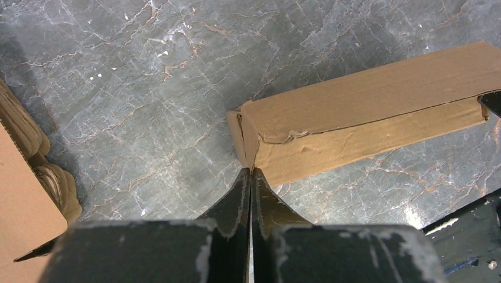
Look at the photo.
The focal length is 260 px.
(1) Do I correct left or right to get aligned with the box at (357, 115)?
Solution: right
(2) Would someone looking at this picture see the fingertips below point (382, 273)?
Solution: no
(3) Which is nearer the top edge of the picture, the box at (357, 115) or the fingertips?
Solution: the box at (357, 115)
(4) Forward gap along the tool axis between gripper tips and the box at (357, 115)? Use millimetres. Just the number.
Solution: 18
